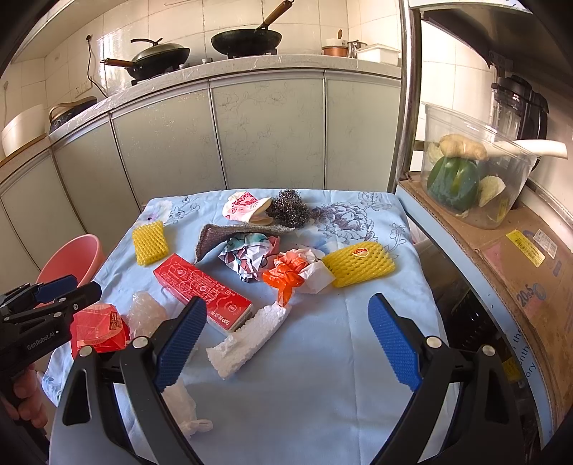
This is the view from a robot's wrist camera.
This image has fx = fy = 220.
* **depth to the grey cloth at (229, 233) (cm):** 23.9
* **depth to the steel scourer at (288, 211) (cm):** 31.8
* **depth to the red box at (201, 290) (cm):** 22.3
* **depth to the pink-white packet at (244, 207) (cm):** 32.4
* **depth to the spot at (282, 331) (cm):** 20.9
